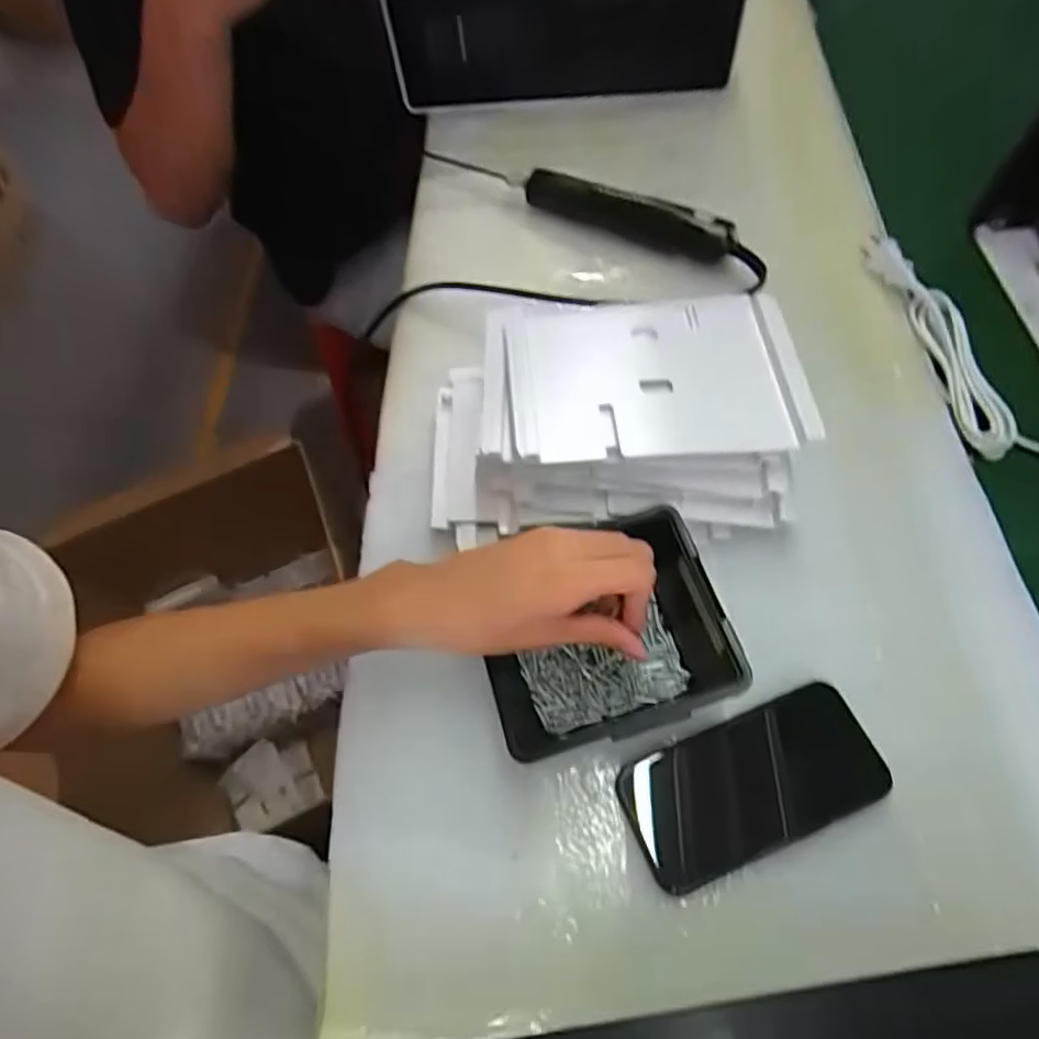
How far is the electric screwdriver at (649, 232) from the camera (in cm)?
56.8
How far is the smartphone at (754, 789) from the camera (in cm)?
37.6
